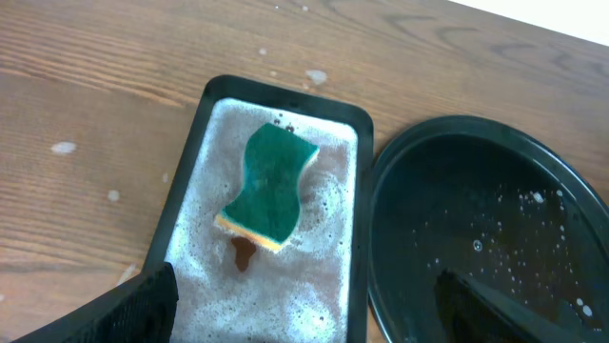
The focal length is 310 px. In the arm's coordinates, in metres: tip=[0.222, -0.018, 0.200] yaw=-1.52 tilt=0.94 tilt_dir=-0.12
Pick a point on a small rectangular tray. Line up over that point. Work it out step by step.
Small rectangular tray: pixel (240, 311)
Where the gripper would land: (252, 310)
Offset right in the picture: about -0.010 m
Offset up in the picture: about 0.000 m
Picture right, in the arm's axes = (cos(yaw), sin(yaw)) = (cos(-1.52), sin(-1.52)) = (0.051, -0.999)
Picture up, in the arm's axes = (-sin(yaw), cos(yaw)) = (0.999, 0.051)
Move = offset right * picture right + offset up * picture up = -0.010 * (0.051, -0.999) + 0.000 * (0.999, 0.051) = (-0.001, 0.010) m
Goal = tip + move = (0.222, -0.018) + (-0.001, 0.010) = (0.221, -0.008) m
Distance to move = sqrt((-0.001)^2 + 0.010^2) = 0.010 m
Already lined up (within 0.02 m)? 0.010 < 0.02, so yes
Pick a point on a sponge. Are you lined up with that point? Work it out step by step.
Sponge: pixel (259, 215)
Where the gripper would land: (252, 310)
Offset right in the picture: about -0.002 m
Offset up in the picture: about 0.078 m
Picture right, in the arm's axes = (cos(yaw), sin(yaw)) = (cos(-1.52), sin(-1.52)) = (0.051, -0.999)
Picture up, in the arm's axes = (-sin(yaw), cos(yaw)) = (0.999, 0.051)
Move = offset right * picture right + offset up * picture up = -0.002 * (0.051, -0.999) + 0.078 * (0.999, 0.051) = (0.078, 0.006) m
Goal = tip + move = (0.222, -0.018) + (0.078, 0.006) = (0.300, -0.012) m
Distance to move = sqrt(0.078^2 + 0.006^2) = 0.078 m
Lined up (within 0.02 m)? 0.078 >= 0.02, so no
